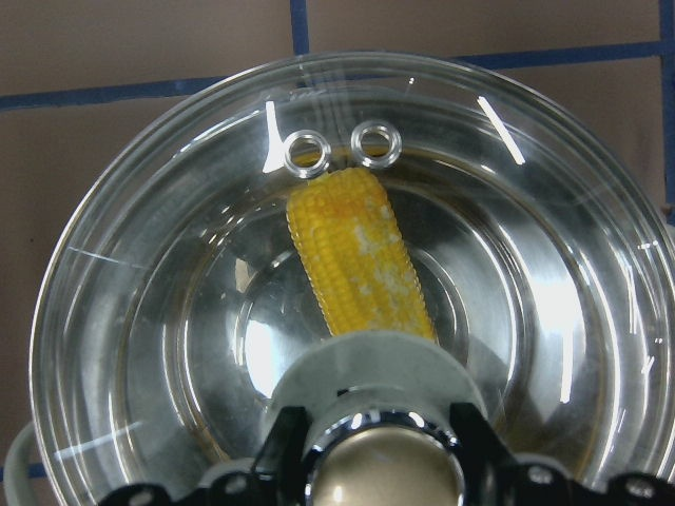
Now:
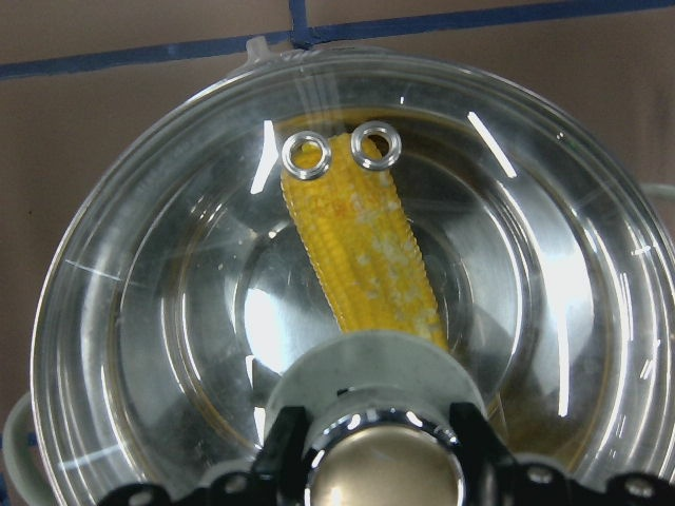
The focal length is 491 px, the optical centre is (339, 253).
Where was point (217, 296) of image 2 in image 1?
[219, 326]
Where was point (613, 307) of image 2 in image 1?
[606, 338]
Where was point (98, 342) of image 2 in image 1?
[107, 369]
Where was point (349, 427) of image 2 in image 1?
moved
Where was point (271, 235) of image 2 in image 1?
[274, 264]
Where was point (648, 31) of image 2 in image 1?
[629, 78]
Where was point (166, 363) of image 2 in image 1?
[168, 391]
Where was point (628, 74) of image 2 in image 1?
[611, 118]
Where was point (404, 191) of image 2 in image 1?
[404, 224]
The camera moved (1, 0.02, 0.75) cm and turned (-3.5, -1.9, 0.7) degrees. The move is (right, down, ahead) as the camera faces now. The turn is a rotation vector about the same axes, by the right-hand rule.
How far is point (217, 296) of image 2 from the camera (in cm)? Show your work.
Same point in image 1: (219, 326)
Lens distortion: small
Without the rotation = (219, 326) rotated by (3.5, 1.9, -0.7) degrees = (238, 296)
Parallax in x = 238 - 217 = 21 px
Pixels from centre = 238 - 339 = -101 px
Depth = (focal length * move right - pixels from centre * move ahead) / parallax = (491 * 1 - (-101) * 0.75) / 21 = (491 - (-75.75)) / 21 = 566.75 / 21 = 27.0 cm
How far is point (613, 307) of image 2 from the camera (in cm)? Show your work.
Same point in image 1: (606, 338)
Lens distortion: small
Without the rotation = (606, 338) rotated by (3.5, 1.9, -0.7) degrees = (626, 305)
Parallax in x = 626 - 613 = 13 px
Pixels from centre = 626 - 339 = 287 px
Depth = (focal length * move right - pixels from centre * move ahead) / parallax = (491 * 1 - 287 * 0.75) / 13 = (491 - 215.25) / 13 = 275.75 / 13 = 21.2 cm
